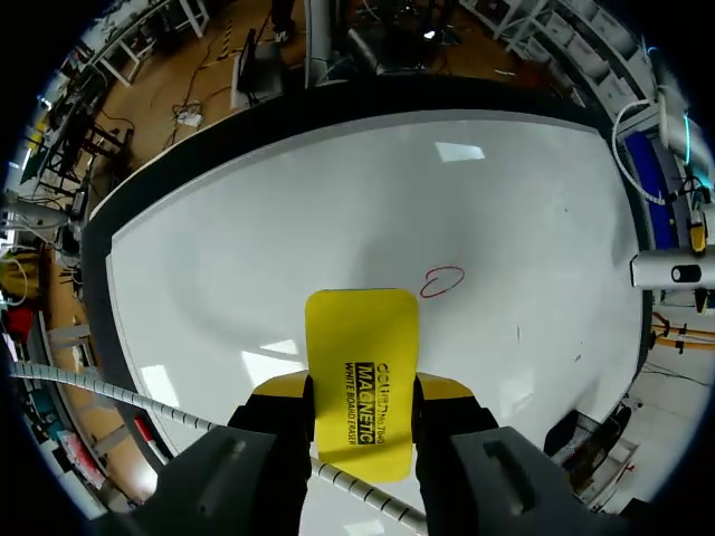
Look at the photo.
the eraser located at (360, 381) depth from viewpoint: 0.090m
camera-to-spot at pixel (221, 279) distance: 0.180m
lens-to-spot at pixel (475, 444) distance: 0.046m
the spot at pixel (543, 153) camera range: 0.205m
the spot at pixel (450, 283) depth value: 0.192m
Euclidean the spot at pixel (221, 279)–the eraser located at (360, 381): 0.157m
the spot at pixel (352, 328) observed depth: 0.094m
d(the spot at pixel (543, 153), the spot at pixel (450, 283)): 0.224m
